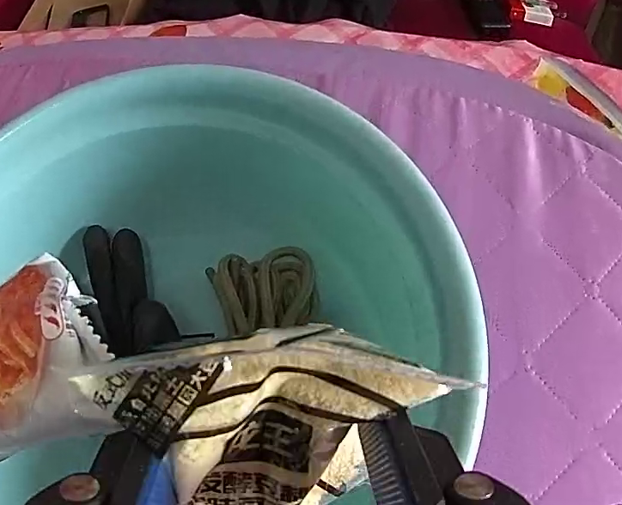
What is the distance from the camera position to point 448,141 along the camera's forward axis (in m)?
0.326

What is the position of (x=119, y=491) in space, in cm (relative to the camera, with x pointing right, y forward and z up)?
(-3.1, 7.6, -3.9)

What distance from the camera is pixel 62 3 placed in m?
0.858

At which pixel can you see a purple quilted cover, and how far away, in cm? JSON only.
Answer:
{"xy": [587, 300], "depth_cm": 27.3}

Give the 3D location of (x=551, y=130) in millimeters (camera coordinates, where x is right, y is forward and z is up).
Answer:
(164, 327, 82)

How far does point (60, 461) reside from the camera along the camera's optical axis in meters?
0.243

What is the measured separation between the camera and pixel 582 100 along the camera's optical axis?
1.199 ft

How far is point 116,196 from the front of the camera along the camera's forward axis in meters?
0.278

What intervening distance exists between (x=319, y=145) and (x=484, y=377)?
0.123 m

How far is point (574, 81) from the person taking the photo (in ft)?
1.230

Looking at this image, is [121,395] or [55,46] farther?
[55,46]

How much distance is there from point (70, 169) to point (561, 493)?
309 mm

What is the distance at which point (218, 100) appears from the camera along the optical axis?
24.4 centimetres

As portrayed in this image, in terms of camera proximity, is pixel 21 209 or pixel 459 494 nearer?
pixel 459 494

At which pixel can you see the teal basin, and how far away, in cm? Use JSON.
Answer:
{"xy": [200, 153], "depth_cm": 26.3}

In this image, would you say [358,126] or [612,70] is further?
[612,70]

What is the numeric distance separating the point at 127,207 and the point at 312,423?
218 mm

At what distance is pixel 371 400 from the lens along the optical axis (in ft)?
0.327

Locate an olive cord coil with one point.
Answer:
[265,295]

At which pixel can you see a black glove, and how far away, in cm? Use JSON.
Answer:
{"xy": [114, 281], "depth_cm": 26.4}

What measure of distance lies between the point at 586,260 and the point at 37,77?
0.417 meters
